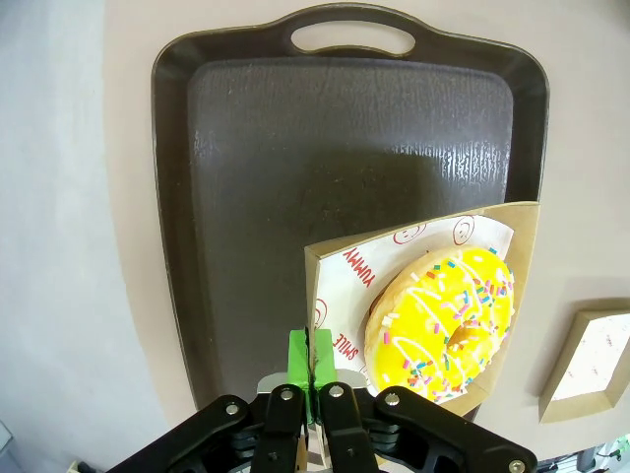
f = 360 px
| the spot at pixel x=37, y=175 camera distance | 13.0 inches |
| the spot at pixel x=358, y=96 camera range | 9.4 inches |
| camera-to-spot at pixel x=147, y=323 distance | 13.1 inches |
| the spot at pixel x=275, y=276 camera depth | 11.7 inches |
